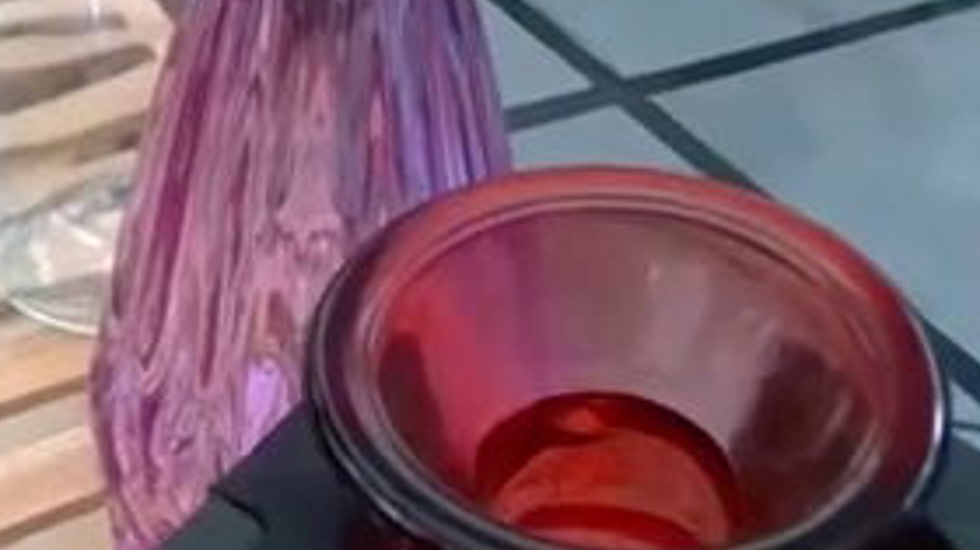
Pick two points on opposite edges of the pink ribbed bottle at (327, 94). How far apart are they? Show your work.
Real size: about 4.7 cm
Edges: (165, 65), (503, 126)
Size in pixels = sqrt((503 - 165)^2 + (126 - 65)^2) = 343 px
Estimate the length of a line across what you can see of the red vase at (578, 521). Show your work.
Real size: about 3.5 cm
Edges: (386, 521), (897, 521)
Size in pixels = 897 - 386 = 511 px
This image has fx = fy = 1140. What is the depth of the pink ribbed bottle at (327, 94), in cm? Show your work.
Distance = focal length * real size / size in pixels = 1140 * 4.7 / 343 = 15.6 cm
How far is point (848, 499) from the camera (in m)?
0.080
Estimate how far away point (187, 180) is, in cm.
15.8
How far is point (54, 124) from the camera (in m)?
0.214
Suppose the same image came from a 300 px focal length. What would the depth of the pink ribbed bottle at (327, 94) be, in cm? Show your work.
Distance = focal length * real size / size in pixels = 300 * 4.7 / 343 = 4.1 cm
